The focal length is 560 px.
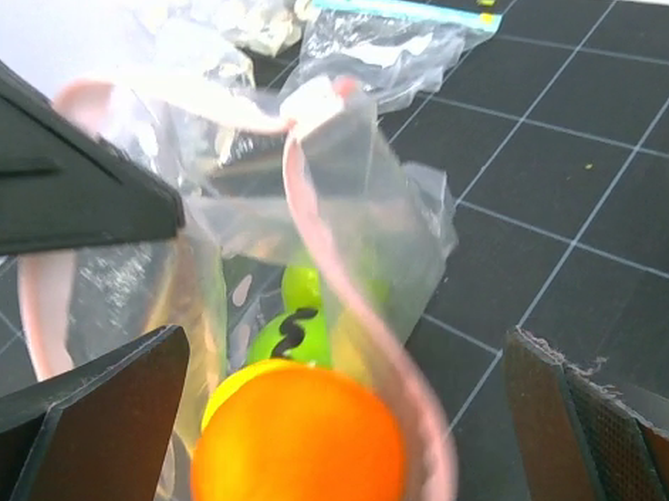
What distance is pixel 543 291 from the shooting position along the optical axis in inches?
15.76

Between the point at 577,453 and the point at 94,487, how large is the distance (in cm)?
8.8

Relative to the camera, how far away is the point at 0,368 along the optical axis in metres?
0.540

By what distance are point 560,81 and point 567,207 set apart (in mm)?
156

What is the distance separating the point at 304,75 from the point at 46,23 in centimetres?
29.9

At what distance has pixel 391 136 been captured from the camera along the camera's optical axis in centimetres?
55.5

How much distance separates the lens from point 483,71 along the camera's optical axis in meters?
0.569

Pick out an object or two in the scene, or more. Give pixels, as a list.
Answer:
- orange (300, 471)

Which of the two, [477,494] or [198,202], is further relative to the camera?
[477,494]

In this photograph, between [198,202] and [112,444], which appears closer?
[112,444]

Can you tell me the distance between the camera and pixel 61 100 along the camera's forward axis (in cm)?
16.4

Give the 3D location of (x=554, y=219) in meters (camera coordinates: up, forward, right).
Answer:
(0.025, 0.435, 0.174)

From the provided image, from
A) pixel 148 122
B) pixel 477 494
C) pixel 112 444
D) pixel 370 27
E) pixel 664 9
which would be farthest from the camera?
pixel 370 27

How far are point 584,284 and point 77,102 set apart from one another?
34.8 centimetres

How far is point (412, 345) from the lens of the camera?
409 mm

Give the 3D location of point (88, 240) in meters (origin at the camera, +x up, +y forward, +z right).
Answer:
(0.003, 0.161, -0.070)

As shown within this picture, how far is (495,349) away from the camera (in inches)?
15.15

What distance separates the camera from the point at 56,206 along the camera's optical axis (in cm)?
15.9
